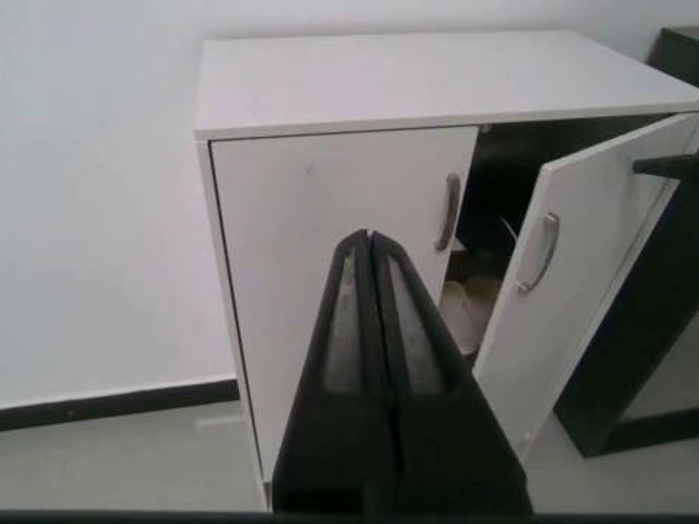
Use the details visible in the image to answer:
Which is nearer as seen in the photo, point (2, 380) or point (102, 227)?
point (102, 227)

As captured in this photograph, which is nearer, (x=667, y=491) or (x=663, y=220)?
(x=663, y=220)

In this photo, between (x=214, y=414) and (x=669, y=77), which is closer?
(x=669, y=77)

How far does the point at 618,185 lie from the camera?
1.811 ft

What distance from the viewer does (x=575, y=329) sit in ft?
2.494

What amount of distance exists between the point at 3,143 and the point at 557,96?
773 millimetres

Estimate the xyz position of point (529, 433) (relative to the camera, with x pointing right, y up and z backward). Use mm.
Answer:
(362, -346, -972)

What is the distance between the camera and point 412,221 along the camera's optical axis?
55.7 centimetres

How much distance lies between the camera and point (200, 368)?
109.1 centimetres

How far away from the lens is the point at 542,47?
70.1 centimetres

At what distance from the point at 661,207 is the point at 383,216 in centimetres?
38.3

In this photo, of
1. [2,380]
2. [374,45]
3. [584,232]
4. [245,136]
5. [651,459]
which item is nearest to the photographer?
[245,136]

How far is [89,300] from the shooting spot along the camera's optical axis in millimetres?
908

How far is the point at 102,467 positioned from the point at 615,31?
1.328 meters

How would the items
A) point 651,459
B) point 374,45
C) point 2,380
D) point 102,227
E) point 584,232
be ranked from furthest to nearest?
point 651,459, point 2,380, point 102,227, point 374,45, point 584,232

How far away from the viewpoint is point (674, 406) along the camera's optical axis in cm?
107.8

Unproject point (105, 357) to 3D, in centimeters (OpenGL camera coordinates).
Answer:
(-53.1, -20.7, -100.9)

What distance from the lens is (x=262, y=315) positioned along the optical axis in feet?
1.952

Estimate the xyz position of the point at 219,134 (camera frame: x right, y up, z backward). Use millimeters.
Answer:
(-121, 117, -437)

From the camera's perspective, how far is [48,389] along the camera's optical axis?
1032 millimetres

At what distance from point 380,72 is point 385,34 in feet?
0.656

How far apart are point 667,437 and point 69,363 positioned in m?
1.416

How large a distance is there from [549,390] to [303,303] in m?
0.542
